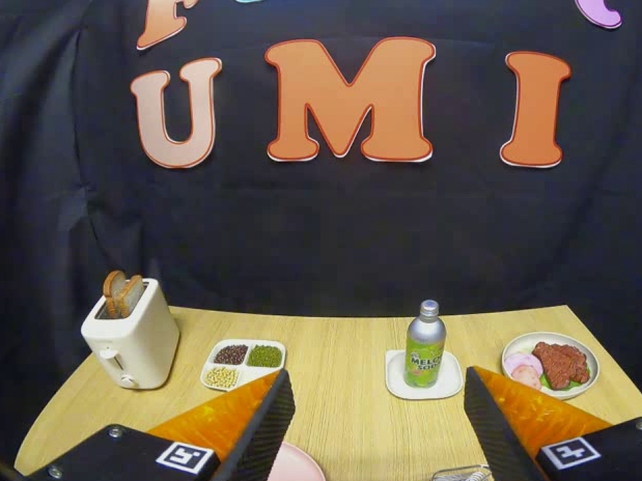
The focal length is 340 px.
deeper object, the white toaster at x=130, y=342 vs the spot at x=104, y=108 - The spot at x=104, y=108
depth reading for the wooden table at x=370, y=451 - 40.2 cm
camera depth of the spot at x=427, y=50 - 58.1 cm
